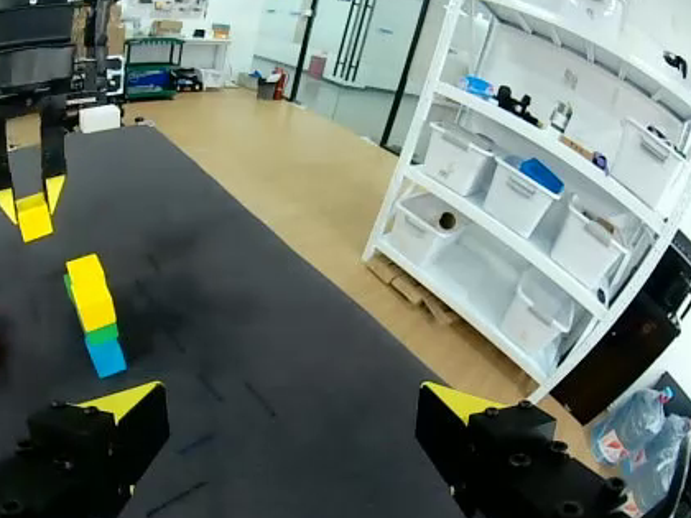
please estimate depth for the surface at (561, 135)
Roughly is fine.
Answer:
44 in
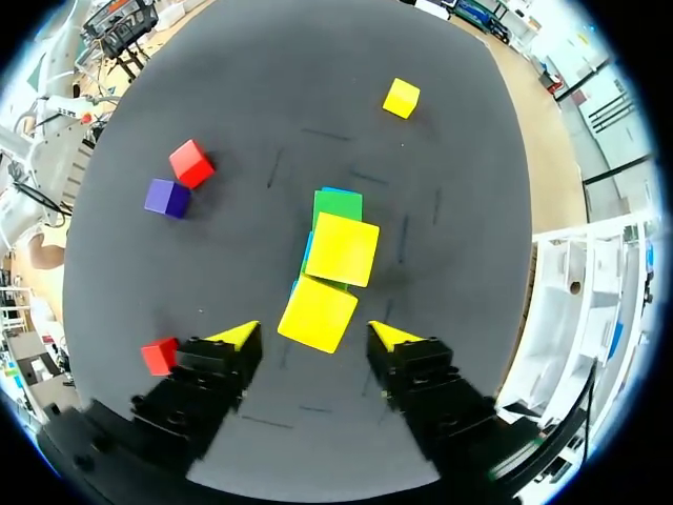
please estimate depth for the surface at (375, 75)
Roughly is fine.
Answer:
8 in
